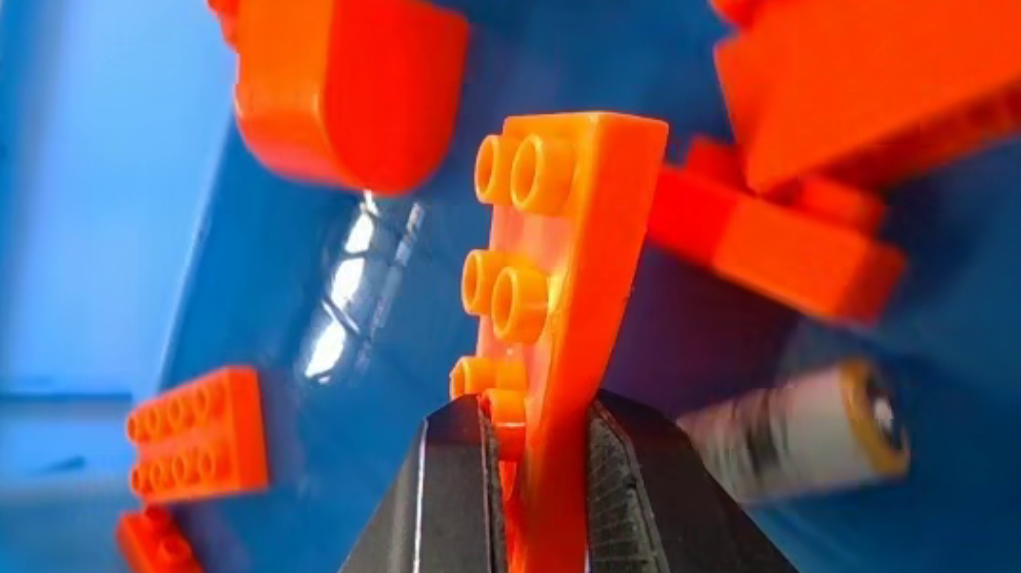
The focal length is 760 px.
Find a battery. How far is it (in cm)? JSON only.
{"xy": [795, 427], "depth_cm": 9.2}
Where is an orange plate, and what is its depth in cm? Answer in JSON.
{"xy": [562, 328], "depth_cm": 8.9}
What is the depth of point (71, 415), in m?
0.238
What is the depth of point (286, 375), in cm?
19.2
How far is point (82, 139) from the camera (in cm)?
19.3
